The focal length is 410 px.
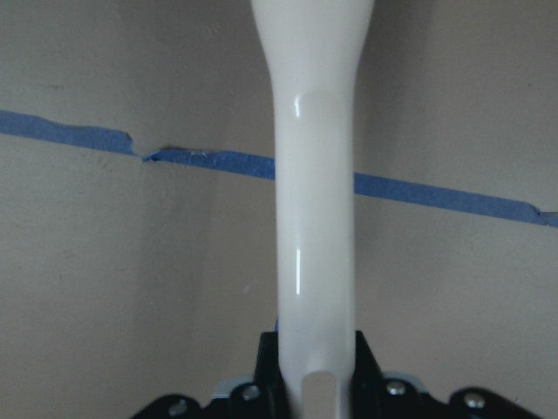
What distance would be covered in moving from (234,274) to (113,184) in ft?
0.232

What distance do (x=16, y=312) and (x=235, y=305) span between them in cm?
11.2

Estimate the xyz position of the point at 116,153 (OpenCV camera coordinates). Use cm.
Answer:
(-7.1, -2.5, 17.6)

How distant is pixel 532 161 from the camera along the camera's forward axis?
184 millimetres

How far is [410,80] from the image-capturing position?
0.168 m

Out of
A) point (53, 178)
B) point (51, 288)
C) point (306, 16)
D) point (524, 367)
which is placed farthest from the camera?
point (524, 367)

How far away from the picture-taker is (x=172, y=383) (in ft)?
0.745

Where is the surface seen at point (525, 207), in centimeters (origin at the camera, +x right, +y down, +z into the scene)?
(11.7, -0.2, 19.3)

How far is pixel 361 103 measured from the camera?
0.559 ft

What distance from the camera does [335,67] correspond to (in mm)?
113

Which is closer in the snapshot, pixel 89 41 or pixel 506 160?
pixel 89 41

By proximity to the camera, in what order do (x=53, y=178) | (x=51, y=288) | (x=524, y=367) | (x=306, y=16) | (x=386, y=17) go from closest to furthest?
(x=306, y=16), (x=386, y=17), (x=53, y=178), (x=51, y=288), (x=524, y=367)

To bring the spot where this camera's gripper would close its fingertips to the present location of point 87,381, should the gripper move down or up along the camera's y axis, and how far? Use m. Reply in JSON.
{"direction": "down", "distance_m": 0.037}

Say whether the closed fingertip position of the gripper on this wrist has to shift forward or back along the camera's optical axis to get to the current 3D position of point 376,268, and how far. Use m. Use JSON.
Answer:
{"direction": "forward", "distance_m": 0.042}

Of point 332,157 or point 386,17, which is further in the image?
point 386,17

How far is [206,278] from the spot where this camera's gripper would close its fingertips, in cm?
6.8

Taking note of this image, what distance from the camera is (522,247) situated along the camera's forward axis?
20.1 centimetres

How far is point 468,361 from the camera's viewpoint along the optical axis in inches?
8.97

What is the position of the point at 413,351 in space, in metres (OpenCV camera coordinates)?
(0.074, 0.077, 0.223)

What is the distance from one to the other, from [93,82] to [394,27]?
0.123 metres

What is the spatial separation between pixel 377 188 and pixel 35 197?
6.11 inches

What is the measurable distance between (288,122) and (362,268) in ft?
0.357

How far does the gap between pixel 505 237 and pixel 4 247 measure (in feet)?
0.792

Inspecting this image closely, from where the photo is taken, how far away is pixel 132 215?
188 millimetres

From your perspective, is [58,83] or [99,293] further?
[99,293]

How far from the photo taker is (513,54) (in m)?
0.165

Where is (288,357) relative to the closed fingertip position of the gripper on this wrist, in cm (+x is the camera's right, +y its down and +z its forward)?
(-1.0, -1.4, -4.0)
